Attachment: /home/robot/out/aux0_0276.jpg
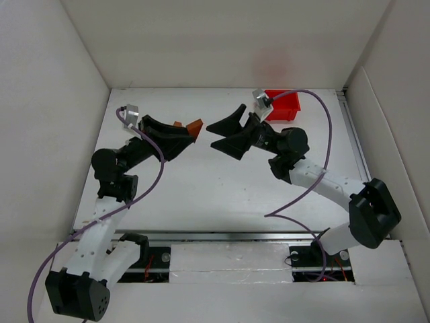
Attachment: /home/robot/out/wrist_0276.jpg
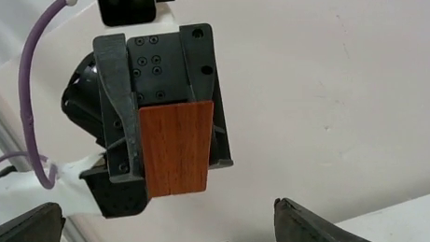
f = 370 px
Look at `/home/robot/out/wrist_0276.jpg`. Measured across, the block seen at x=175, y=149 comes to 1.2 inches.
